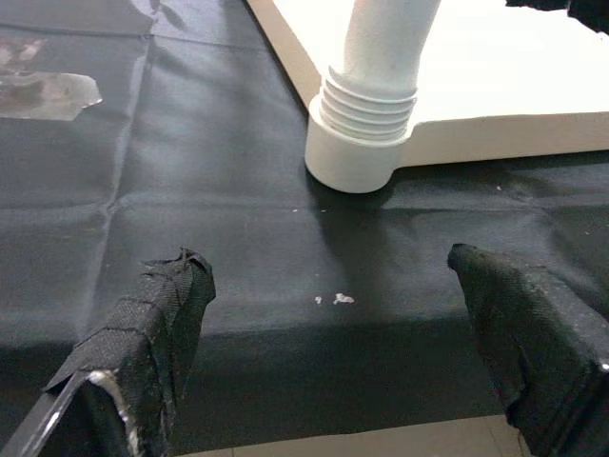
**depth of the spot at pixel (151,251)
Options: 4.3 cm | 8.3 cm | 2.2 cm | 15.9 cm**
15.9 cm

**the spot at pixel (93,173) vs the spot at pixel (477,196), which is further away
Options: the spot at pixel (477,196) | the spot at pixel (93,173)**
the spot at pixel (477,196)

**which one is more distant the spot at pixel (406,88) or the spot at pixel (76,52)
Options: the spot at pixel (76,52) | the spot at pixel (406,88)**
the spot at pixel (76,52)

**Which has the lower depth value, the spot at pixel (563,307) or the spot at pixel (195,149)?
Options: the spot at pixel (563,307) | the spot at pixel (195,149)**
the spot at pixel (563,307)

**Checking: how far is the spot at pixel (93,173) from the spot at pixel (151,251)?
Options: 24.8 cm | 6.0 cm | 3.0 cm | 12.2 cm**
6.0 cm

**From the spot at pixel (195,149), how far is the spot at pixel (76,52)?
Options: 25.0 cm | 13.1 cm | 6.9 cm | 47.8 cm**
13.1 cm

